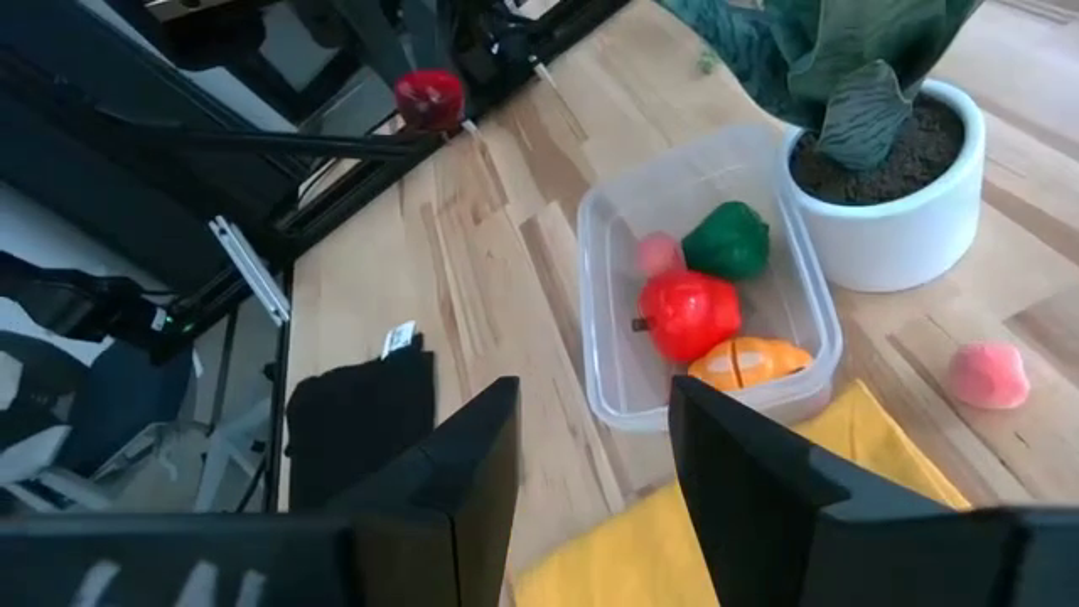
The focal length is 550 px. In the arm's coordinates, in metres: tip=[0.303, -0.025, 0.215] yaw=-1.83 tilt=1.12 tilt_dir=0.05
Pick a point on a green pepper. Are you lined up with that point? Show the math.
Green pepper: pixel (725, 245)
Going straight down, the gripper lands at: (818, 593)
Offset right in the picture: about 0.006 m (as if seen from straight overhead; perspective puts the point's pixel left of the landing spot)
Offset up in the picture: about 0.187 m
Picture right, in the arm's axes = (cos(yaw), sin(yaw)) = (cos(-1.83), sin(-1.83)) = (-0.256, -0.967)
Picture up, in the arm's axes = (-sin(yaw), cos(yaw)) = (0.967, -0.256)
Move = offset right * picture right + offset up * picture up = 0.006 * (-0.256, -0.967) + 0.187 * (0.967, -0.256) = (0.179, -0.054) m
New position = tip + move = (0.303, -0.025) + (0.179, -0.054) = (0.482, -0.079) m
Length of the move = sqrt(0.179^2 + (-0.054)^2) = 0.187 m
Lined up (within 0.02 m)? 0.187 >= 0.02, so no
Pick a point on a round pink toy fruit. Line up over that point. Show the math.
Round pink toy fruit: pixel (987, 376)
Going straight down, the gripper lands at: (818, 593)
Offset right in the picture: about 0.100 m
Offset up in the picture: about 0.077 m
Picture right, in the arm's axes = (cos(yaw), sin(yaw)) = (cos(-1.83), sin(-1.83)) = (-0.256, -0.967)
Picture up, in the arm's axes = (-sin(yaw), cos(yaw)) = (0.967, -0.256)
Move = offset right * picture right + offset up * picture up = 0.100 * (-0.256, -0.967) + 0.077 * (0.967, -0.256) = (0.049, -0.116) m
New position = tip + move = (0.303, -0.025) + (0.049, -0.116) = (0.352, -0.141) m
Length of the move = sqrt(0.049^2 + (-0.116)^2) = 0.126 m
Lined up before the move (within 0.02 m)? 0.126 >= 0.02, so no
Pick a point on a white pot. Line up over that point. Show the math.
White pot: pixel (894, 243)
Going straight down, the gripper lands at: (818, 593)
Offset right in the picture: about 0.087 m
Offset up in the picture: about 0.143 m
Picture right, in the arm's axes = (cos(yaw), sin(yaw)) = (cos(-1.83), sin(-1.83)) = (-0.256, -0.967)
Picture up, in the arm's axes = (-sin(yaw), cos(yaw)) = (0.967, -0.256)
Move = offset right * picture right + offset up * picture up = 0.087 * (-0.256, -0.967) + 0.143 * (0.967, -0.256) = (0.116, -0.121) m
New position = tip + move = (0.303, -0.025) + (0.116, -0.121) = (0.419, -0.146) m
Length of the move = sqrt(0.116^2 + (-0.121)^2) = 0.168 m
Lined up before the move (within 0.02 m)? 0.168 >= 0.02, so no
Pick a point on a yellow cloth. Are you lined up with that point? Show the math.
Yellow cloth: pixel (631, 565)
Going straight down, the gripper lands at: (818, 593)
Offset right in the picture: about -0.089 m
Offset up in the picture: about 0.020 m
Picture right, in the arm's axes = (cos(yaw), sin(yaw)) = (cos(-1.83), sin(-1.83)) = (-0.256, -0.967)
Picture up, in the arm's axes = (-sin(yaw), cos(yaw)) = (0.967, -0.256)
Move = offset right * picture right + offset up * picture up = -0.089 * (-0.256, -0.967) + 0.020 * (0.967, -0.256) = (0.042, 0.081) m
New position = tip + move = (0.303, -0.025) + (0.042, 0.081) = (0.345, 0.056) m
Length of the move = sqrt(0.042^2 + 0.081^2) = 0.091 m
Lined up (within 0.02 m)? 0.091 >= 0.02, so no
